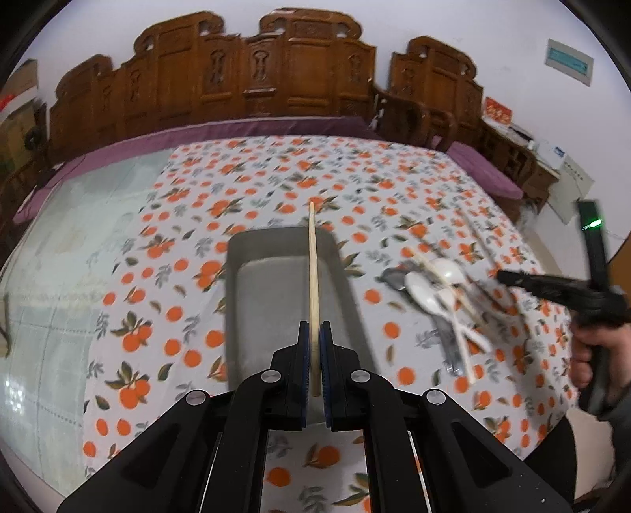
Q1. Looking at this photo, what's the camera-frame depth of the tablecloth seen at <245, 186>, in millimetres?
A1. Estimated at 419 mm.

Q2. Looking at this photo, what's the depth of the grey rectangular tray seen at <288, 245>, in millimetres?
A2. Estimated at 300 mm.

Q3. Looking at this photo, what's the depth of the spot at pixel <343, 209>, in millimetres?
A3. Estimated at 397 mm.

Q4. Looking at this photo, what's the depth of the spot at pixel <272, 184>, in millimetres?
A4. Estimated at 428 mm.

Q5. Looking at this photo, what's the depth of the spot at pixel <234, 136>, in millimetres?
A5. Estimated at 847 mm.

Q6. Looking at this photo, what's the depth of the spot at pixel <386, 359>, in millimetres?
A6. Estimated at 243 mm.

